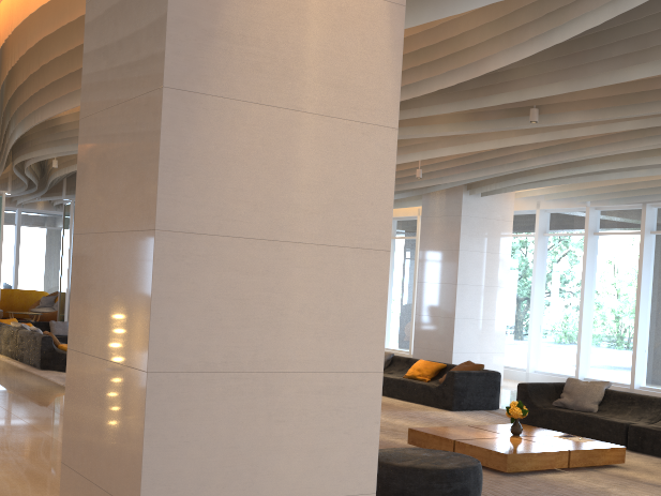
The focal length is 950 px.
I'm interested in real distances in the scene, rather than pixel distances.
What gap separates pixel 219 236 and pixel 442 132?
6759mm

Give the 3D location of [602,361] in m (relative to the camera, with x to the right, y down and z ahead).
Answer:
(5.11, 2.12, 17.44)

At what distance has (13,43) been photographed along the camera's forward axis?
35.0 ft

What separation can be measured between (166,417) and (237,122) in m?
1.37

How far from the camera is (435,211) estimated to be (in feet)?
58.7

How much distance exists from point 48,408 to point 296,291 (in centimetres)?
798

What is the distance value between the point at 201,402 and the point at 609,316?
14.3m

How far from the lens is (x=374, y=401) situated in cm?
481

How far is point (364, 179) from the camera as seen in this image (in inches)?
189

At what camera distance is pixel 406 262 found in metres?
23.2

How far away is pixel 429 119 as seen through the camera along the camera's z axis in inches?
428

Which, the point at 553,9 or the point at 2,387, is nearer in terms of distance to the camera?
the point at 553,9

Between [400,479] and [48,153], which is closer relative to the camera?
[400,479]

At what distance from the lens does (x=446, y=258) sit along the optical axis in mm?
17493

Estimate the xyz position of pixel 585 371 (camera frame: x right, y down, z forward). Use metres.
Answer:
(4.86, 2.34, 17.73)

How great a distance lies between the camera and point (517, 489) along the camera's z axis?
807cm

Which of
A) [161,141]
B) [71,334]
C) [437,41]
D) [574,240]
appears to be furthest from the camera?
[574,240]

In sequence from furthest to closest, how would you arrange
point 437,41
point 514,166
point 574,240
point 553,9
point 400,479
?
point 574,240 > point 514,166 > point 437,41 > point 400,479 > point 553,9

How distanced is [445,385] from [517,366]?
6.43 metres

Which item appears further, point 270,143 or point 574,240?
point 574,240

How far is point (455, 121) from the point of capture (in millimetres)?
10598

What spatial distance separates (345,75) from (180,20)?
0.86m

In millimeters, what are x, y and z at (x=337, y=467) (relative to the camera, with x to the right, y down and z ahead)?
(36, 1098, 4701)
